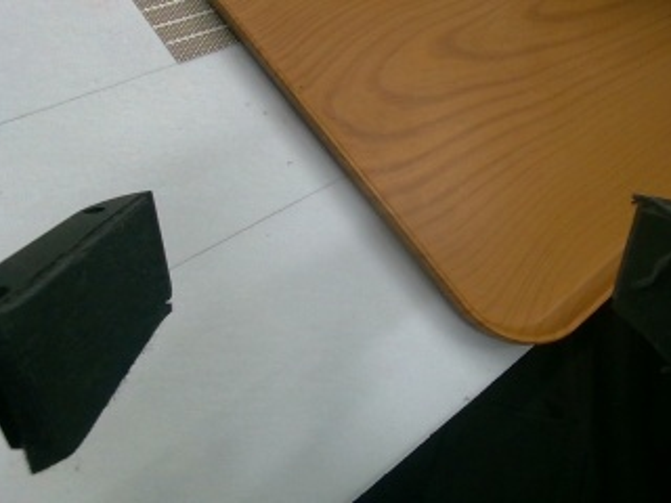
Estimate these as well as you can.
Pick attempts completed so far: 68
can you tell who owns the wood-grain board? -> No, the photo doesn't show who it belongs to.
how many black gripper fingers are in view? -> Two, one at the left edge and one at the right edge.
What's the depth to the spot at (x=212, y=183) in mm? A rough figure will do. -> 196
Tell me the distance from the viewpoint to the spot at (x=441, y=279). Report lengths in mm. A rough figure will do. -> 182
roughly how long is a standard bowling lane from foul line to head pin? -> About 18.3 metres, or 60 feet.
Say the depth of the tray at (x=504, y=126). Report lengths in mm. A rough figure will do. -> 227
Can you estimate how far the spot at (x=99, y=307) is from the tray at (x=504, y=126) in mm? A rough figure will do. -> 210
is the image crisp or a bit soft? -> It's a bit soft and grainy, though the main shapes are still clear.
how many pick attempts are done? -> 68 pick attempts are done.
